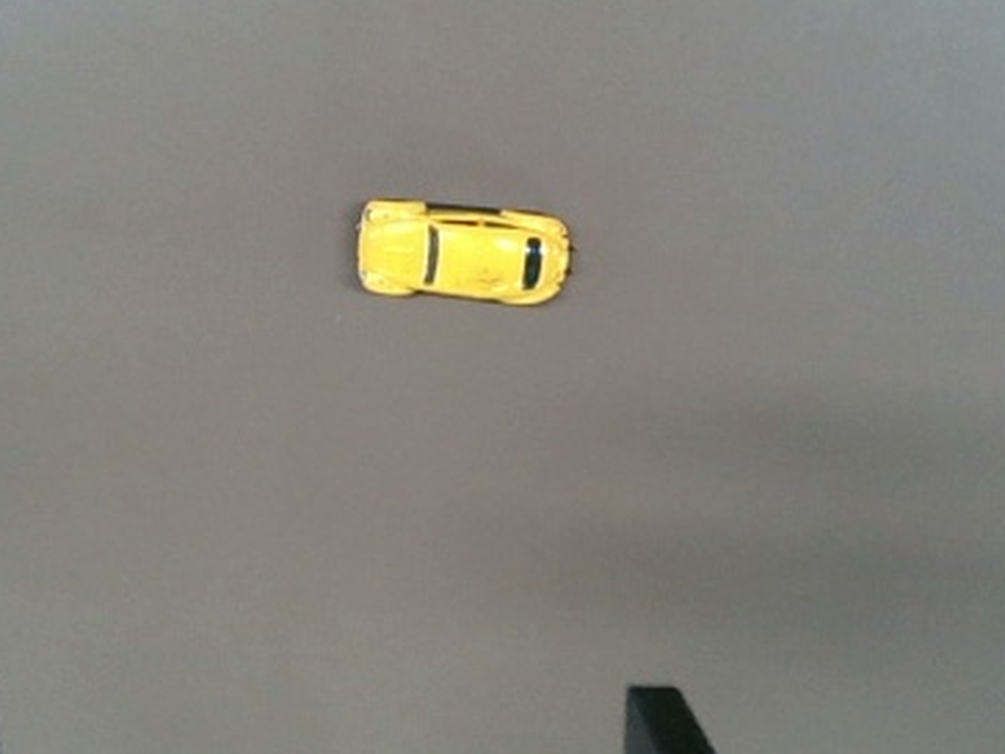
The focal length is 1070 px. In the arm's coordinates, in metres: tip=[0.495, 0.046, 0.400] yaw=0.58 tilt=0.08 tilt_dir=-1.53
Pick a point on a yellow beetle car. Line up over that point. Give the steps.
Yellow beetle car: pixel (509, 258)
Going straight down, the gripper lands at: (392, 293)
Error right in the picture ≈ 0.058 m
Error up in the picture ≈ 0.022 m
Picture right, in the arm's axes = (cos(yaw), sin(yaw)) = (cos(0.58), sin(0.58)) = (0.836, 0.548)
Picture up, in the arm's axes = (-sin(yaw), cos(yaw)) = (-0.548, 0.836)
Move = error right * picture right + error up * picture up = 0.058 * (0.836, 0.548) + 0.022 * (-0.548, 0.836) = (0.036, 0.050) m
New position = tip + move = (0.495, 0.046) + (0.036, 0.050) = (0.531, 0.096) m
Distance to move = sqrt(0.036^2 + 0.050^2) = 0.062 m
Lined up before moving (within 0.02 m)? 0.062 >= 0.02, so no
